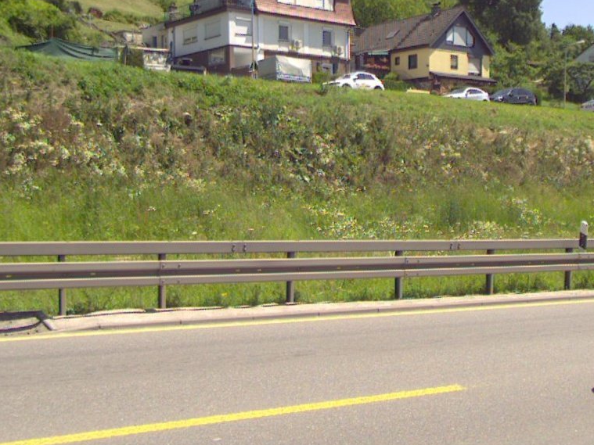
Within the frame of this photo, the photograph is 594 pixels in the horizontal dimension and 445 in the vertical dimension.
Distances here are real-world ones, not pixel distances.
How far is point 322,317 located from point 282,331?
3.85 ft

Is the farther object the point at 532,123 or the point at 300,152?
the point at 532,123

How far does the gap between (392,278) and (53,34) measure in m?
37.6

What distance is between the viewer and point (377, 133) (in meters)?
30.5

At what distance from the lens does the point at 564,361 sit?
7.47 m

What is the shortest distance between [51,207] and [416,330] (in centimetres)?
1190

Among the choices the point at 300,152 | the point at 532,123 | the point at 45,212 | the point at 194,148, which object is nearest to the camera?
the point at 45,212

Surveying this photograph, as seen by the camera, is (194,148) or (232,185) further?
(194,148)

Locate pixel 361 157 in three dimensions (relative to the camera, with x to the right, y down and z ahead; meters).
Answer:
(2.41, -2.35, 28.93)

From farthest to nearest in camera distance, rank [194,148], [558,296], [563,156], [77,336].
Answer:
[563,156] → [194,148] → [558,296] → [77,336]

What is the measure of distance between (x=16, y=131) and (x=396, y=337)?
50.1 feet

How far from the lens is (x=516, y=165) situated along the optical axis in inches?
1436

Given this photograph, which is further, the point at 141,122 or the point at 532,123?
the point at 532,123

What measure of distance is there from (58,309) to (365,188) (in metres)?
17.9

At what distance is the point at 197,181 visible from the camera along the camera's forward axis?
21.5 meters

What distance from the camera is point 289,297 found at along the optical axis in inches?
430

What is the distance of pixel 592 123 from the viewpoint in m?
49.7

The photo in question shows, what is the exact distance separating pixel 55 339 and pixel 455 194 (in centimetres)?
1992

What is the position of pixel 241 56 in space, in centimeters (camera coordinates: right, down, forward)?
(-432, -1238, 5954)

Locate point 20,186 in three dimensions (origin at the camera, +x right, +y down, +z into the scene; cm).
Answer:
(-691, -87, 1907)

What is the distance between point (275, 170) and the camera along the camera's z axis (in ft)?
82.4

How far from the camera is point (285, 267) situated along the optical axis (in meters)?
10.9

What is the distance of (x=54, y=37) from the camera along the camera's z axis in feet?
146
